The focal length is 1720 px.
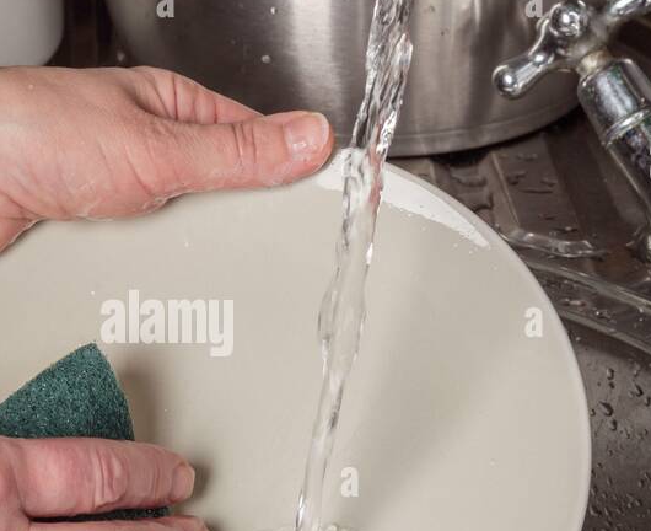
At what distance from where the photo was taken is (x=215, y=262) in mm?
786

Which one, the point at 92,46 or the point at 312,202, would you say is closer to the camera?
the point at 312,202

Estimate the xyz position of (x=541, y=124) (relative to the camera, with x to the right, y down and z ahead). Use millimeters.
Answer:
(132, -86, 1084)

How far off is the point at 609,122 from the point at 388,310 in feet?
0.79

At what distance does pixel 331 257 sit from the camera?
78 cm

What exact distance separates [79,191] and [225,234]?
0.07 m

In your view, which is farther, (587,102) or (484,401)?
(587,102)

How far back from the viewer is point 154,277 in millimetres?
786

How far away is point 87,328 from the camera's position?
0.78 m

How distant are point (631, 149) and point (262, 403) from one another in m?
0.29

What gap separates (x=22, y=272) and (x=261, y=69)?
0.27 meters

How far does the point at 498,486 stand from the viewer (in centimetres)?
72

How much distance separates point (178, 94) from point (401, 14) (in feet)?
0.43

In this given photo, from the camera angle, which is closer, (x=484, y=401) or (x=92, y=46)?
(x=484, y=401)

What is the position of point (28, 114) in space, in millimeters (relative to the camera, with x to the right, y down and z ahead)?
(-133, -68, 770)

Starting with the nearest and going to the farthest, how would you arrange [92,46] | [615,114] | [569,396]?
1. [569,396]
2. [615,114]
3. [92,46]

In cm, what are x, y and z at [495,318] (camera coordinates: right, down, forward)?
(7, 2, 74)

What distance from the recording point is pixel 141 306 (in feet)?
2.58

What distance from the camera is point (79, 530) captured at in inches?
23.9

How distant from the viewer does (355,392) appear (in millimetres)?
771

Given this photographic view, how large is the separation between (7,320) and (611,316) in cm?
33

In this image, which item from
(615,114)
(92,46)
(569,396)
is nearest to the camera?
(569,396)

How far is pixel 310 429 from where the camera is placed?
771 millimetres
